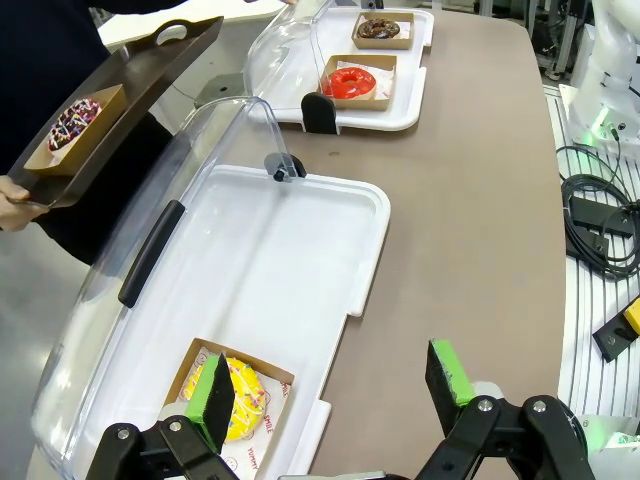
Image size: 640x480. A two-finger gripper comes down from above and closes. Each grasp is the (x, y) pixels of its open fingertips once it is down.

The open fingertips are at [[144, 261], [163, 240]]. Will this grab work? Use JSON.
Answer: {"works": false, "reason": "too_narrow"}

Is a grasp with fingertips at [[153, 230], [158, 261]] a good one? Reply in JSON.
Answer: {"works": true}

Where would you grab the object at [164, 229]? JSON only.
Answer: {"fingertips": [[155, 217], [173, 246]]}

